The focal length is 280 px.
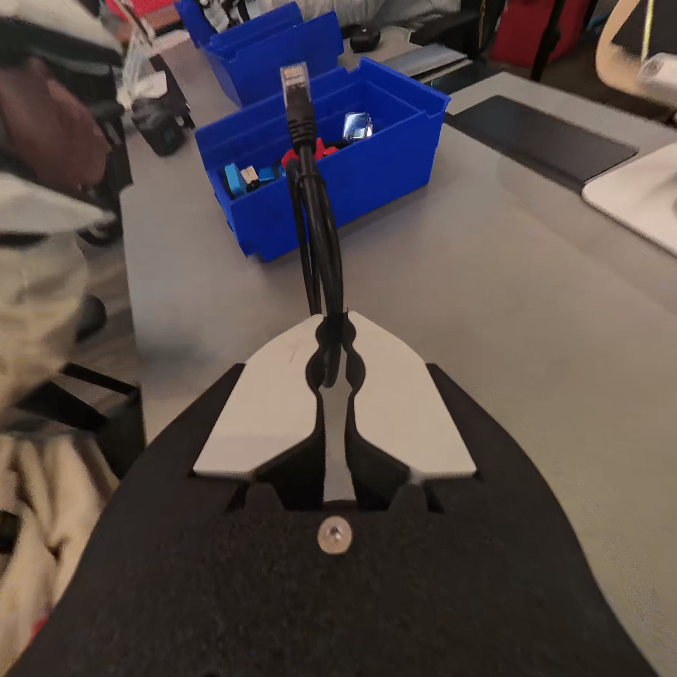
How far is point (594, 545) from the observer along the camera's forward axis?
194 millimetres

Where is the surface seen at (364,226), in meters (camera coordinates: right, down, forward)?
(0.036, -0.156, 0.396)

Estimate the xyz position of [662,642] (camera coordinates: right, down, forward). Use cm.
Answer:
(19.1, 18.0, 16.8)

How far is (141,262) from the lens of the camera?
45.1cm

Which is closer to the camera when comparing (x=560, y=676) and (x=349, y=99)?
(x=560, y=676)

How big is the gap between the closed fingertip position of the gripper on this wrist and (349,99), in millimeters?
491

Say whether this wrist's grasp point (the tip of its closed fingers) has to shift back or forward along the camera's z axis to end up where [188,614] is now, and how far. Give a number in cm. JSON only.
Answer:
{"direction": "back", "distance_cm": 10.3}

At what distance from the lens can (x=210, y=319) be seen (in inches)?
14.33

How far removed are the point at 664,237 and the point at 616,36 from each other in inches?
7.56

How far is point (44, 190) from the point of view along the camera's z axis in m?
0.10

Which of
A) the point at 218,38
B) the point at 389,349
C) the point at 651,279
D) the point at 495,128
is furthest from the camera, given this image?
the point at 218,38

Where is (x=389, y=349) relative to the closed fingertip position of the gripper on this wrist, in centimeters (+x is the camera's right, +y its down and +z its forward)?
(1.9, 1.4, -4.2)

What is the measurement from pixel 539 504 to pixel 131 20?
1220 mm

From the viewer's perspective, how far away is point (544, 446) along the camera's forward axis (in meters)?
0.23

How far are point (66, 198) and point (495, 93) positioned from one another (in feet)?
2.21

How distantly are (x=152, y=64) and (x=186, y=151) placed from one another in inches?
32.87

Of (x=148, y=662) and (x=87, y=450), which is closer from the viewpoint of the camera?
(x=148, y=662)

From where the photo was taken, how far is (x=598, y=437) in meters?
0.23

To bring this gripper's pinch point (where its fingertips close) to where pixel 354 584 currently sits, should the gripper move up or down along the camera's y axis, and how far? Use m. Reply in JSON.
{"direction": "down", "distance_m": 0.048}

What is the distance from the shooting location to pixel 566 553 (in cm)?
5.1

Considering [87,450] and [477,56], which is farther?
[477,56]

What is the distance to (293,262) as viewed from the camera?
1.273 ft

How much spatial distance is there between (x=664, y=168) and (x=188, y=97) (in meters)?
1.07

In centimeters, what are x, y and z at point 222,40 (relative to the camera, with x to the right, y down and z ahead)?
(-29.2, -75.2, 71.6)

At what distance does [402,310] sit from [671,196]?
332 millimetres

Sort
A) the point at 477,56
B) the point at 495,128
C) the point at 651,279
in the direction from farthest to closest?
the point at 477,56, the point at 495,128, the point at 651,279

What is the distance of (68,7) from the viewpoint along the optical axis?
0.09 m
